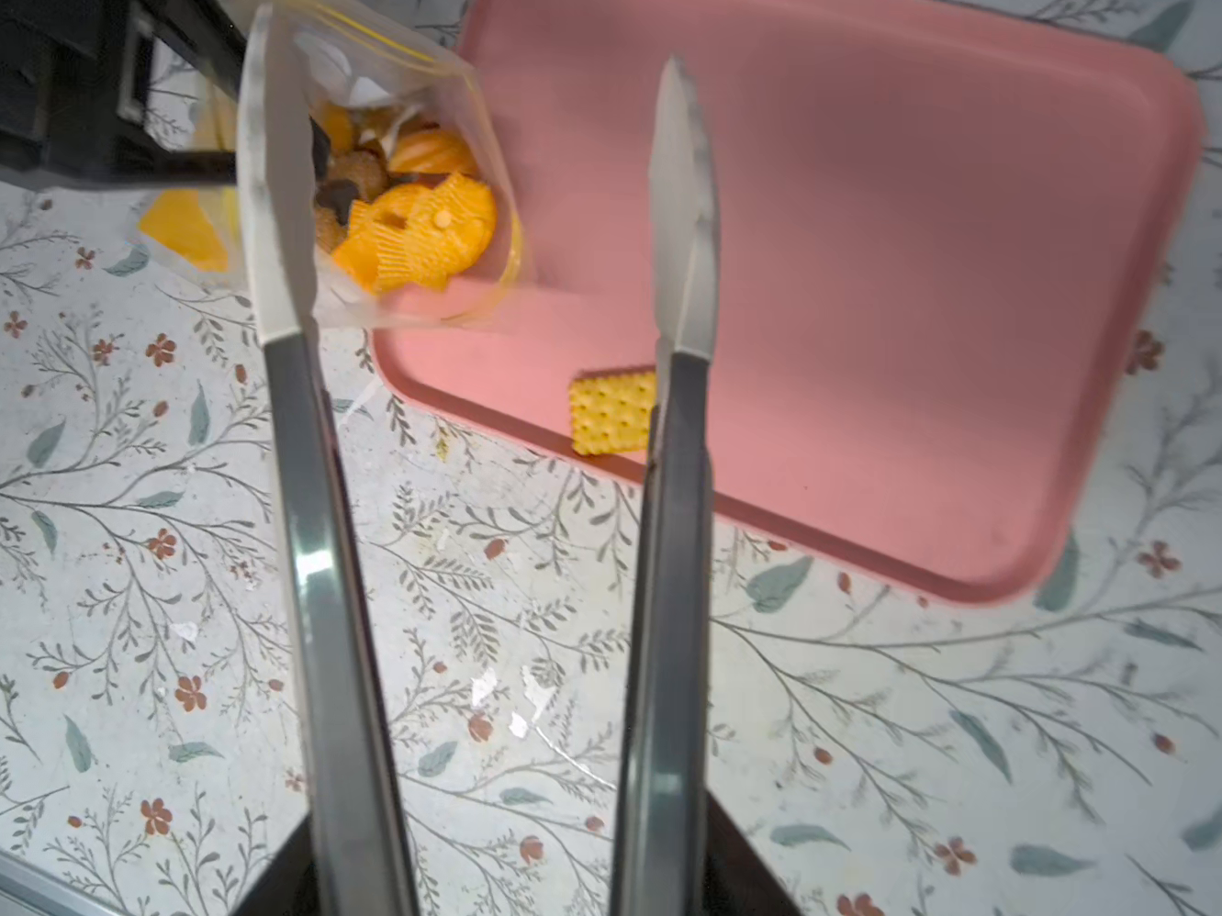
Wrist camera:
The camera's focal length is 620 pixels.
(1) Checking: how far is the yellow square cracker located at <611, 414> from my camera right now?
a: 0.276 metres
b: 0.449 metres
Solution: a
